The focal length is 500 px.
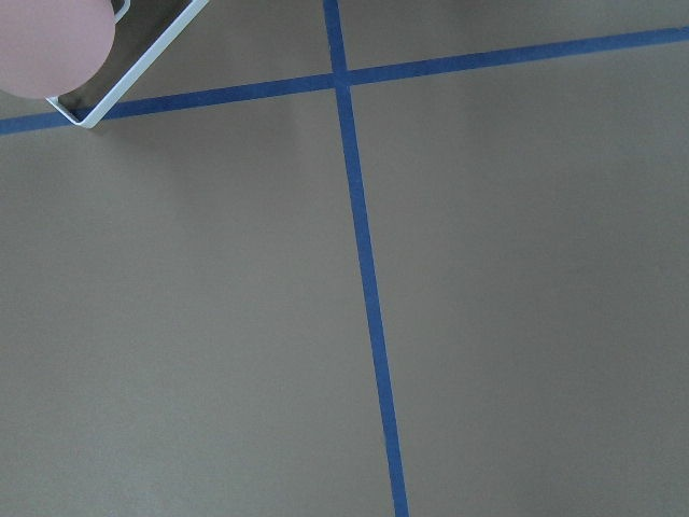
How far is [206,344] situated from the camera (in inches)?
13.89

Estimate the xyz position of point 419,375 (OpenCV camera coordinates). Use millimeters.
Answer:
(54, 83, 361)

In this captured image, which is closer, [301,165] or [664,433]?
[301,165]

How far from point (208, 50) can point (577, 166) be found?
0.265 meters

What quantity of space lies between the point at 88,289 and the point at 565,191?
33.9cm

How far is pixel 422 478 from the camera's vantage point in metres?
0.368

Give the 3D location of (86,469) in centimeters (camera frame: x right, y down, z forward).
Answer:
(-18.6, 15.0, 35.9)

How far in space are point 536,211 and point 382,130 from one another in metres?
0.122

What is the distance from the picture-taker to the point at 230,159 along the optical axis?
0.341 metres

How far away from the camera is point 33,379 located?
351mm

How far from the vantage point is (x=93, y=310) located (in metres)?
0.348

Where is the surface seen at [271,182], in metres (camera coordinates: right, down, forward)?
(-0.050, -0.054, 0.343)

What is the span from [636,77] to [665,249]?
12.3 centimetres

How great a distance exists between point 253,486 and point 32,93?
28.9 cm

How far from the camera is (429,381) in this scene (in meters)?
0.361

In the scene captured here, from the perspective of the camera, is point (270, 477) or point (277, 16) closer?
point (277, 16)

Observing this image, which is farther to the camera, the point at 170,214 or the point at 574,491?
the point at 574,491

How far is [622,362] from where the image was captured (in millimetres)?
364

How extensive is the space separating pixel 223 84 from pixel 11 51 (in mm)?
127

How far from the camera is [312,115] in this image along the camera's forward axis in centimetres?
34.0

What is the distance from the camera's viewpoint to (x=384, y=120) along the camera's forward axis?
0.342m
